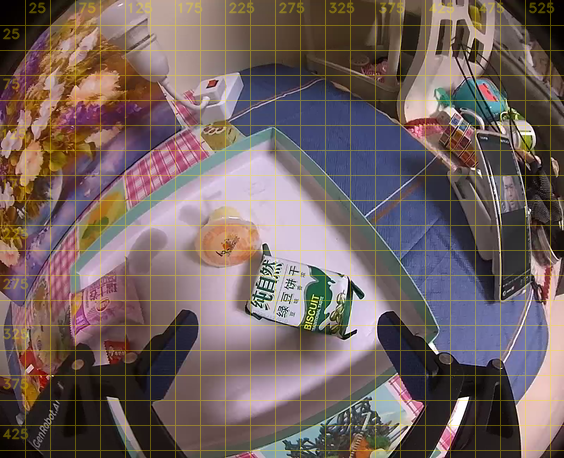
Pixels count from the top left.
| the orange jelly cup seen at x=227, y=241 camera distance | 15.0 cm |
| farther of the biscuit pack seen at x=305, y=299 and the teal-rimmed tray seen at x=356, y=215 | the teal-rimmed tray |
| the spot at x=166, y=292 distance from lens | 16.9 cm |
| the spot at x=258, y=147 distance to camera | 20.3 cm |
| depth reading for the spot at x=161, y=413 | 12.7 cm |
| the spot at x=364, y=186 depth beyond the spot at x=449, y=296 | 4.7 cm |
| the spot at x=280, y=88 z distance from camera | 27.6 cm |
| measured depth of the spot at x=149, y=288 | 17.1 cm |
